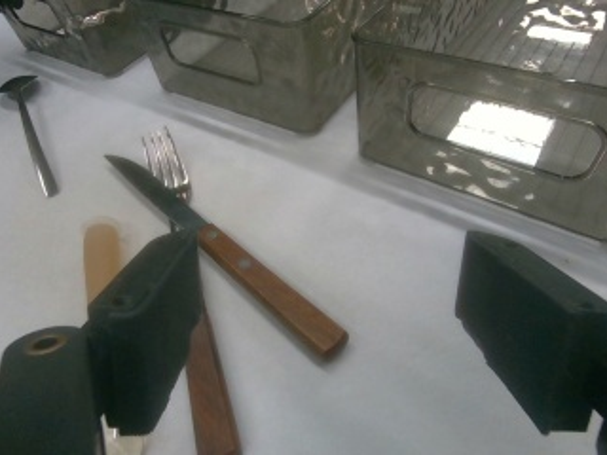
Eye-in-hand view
Is the point at <196, 224> at a shallower depth than the point at <554, 80>? Yes or no?
Answer:
no
What's the range from the camera to the point at <139, 74>? [cm]
Answer:
35.5
In this picture, how far from the camera is the point at <74, 167>? [cm]
Answer:
28.3
